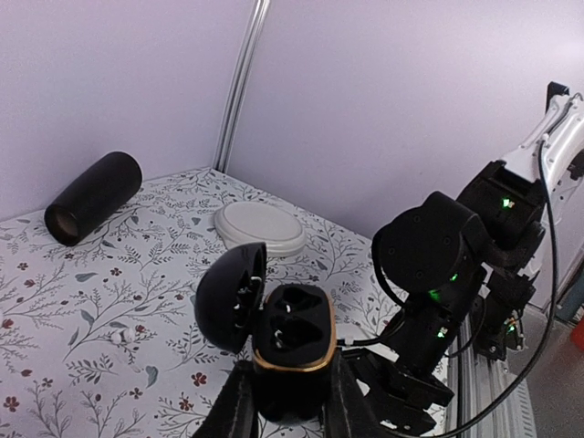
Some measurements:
What's the range from the camera to the spot at 59,12? Tell me briefly.
=> The scene depth at the spot at 59,12 is 12.6 inches.
what is distance of the spot at 64,150 to the camera
Answer in a sentence.
=> The range from the camera to the spot at 64,150 is 17.6 inches.
Need to know the nearer one: the spot at 382,130 or the spot at 329,328. Answer in a sentence.
=> In this photo, of the spot at 382,130 and the spot at 329,328, the one closer to the camera is the spot at 329,328.
